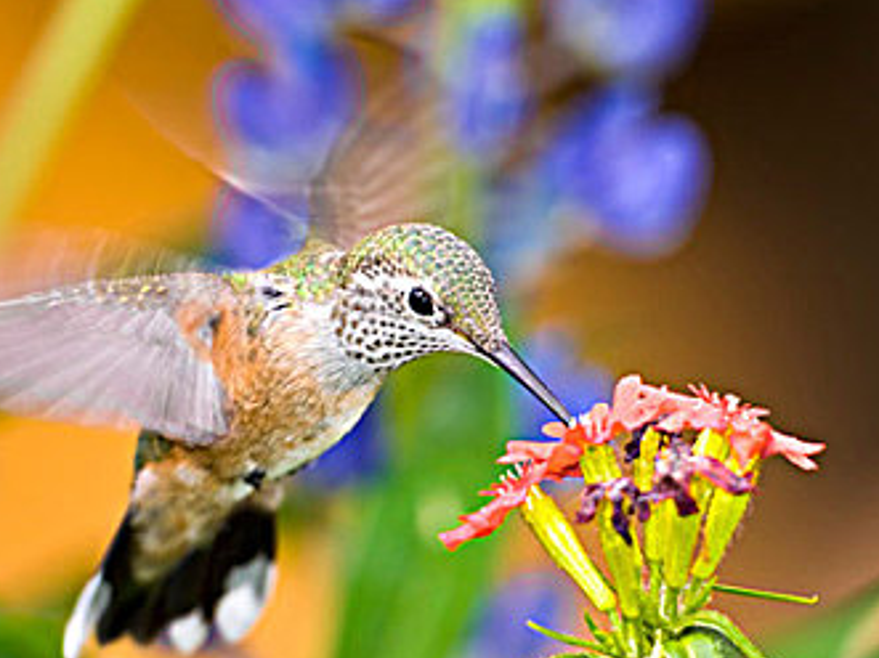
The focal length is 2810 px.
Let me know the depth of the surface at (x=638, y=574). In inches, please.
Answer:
14.1 in
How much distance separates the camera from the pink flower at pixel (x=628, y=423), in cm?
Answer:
35.5 cm
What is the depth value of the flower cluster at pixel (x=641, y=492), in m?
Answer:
0.357 m
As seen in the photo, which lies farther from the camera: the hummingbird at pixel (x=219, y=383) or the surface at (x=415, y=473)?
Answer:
the surface at (x=415, y=473)
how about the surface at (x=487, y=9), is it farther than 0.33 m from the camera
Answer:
yes
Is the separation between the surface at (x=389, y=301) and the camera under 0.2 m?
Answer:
no
